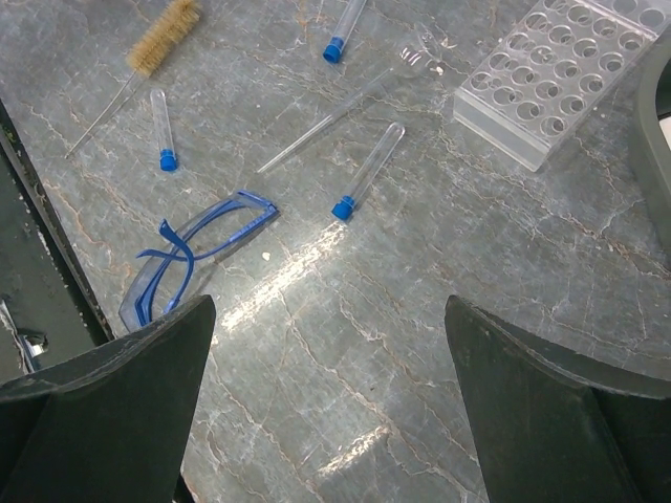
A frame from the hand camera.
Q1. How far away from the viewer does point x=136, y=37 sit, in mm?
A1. 414 mm

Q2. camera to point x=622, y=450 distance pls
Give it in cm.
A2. 6.0 cm

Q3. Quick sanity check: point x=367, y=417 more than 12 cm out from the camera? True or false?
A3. True

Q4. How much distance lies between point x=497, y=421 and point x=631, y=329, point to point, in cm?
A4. 21.4 cm

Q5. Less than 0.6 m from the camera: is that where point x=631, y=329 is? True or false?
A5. True

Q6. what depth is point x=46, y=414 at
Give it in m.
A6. 0.063 m

